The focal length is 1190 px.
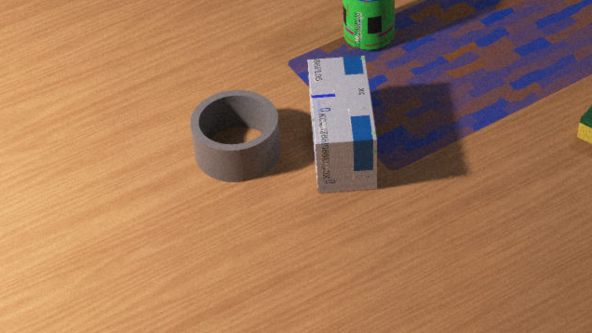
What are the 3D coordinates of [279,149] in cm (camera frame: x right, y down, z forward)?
(-1.8, -1.9, 129.2)

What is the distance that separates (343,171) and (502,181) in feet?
0.56

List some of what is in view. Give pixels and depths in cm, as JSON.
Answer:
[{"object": "jar", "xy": [369, 3], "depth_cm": 135.4}, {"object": "box", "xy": [343, 124], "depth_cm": 121.8}]

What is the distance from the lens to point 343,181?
1.24 metres

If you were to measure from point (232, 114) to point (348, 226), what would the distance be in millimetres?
197

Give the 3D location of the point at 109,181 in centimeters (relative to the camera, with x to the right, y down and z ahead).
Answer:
(-20.1, 1.7, 128.1)

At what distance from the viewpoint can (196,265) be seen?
1.19 meters

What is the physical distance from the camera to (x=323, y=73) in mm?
1275

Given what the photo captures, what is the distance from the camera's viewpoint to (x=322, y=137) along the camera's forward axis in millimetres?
1206

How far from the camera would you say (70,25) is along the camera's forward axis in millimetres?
1473

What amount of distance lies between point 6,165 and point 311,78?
349 millimetres

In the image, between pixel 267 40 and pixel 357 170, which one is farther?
pixel 267 40

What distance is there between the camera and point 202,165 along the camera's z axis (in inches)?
50.24

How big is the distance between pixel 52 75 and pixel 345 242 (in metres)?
0.44

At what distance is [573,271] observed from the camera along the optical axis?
1.16m

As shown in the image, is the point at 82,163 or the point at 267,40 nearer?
the point at 82,163

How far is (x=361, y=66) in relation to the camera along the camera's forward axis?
1279 mm
